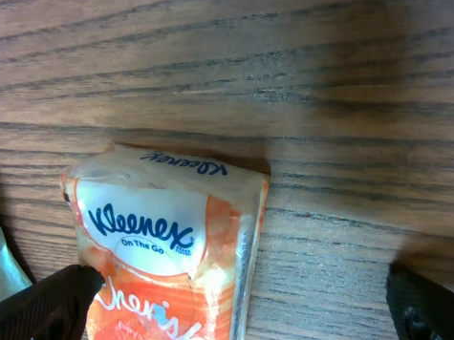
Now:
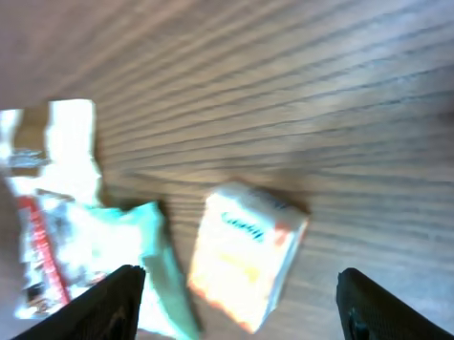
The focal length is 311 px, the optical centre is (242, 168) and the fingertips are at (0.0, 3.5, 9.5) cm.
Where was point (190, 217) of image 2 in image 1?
[40, 192]
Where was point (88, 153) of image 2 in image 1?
out of view
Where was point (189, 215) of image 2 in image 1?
[38, 188]
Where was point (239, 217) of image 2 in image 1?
[133, 211]
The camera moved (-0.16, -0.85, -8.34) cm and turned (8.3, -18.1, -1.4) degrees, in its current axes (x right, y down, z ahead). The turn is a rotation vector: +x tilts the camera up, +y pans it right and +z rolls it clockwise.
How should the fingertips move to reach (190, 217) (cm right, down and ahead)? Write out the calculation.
Same point in image 1: (40, 192)
Lens distortion: small
Without the rotation = (40, 192) rotated by (-8.3, 18.1, 1.4) degrees = (156, 229)
Shift in x = 156 - 190 = -34 px
Pixels from centre = 156 - 242 = -86 px
Depth = (focal length · move right - pixels from centre · move ahead) / shift = (311 · (-0.16) - (-86) · (-8.34)) / (-34) = (-49.76 - 717.24) / (-34) = -767 / (-34) = 22.6 cm
Right of the camera = (x - centre x) · depth / focal length = (190 - 242) · 22.6 / 311 = -3.8 cm
Down from the camera = (y - centre y) · depth / focal length = (217 - 168) · 22.6 / 311 = 3.6 cm
From the fingertips = (right, down, depth) - fingertips = (-3.8, 3.6, 22.6) - (0.0, 3.5, 9.5) = (-3.8, 0.1, 13.1) cm
Between the fingers? no
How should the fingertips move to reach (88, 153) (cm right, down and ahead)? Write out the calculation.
Same point in image 1: out of view, so can't triangulate
Depth ≈ 24.2 cm
Right of the camera = (x - centre x) · depth / focal length = (88 - 242) · 24.2 / 311 = -12.0 cm
Down from the camera = (y - centre y) · depth / focal length = (153 - 168) · 24.2 / 311 = -1.2 cm
From the fingertips = (right, down, depth) - fingertips = (-12.0, -1.2, 24.2) - (0.0, 3.5, 9.5) = (-12.0, -4.7, 14.7) cm
Between the fingers? no
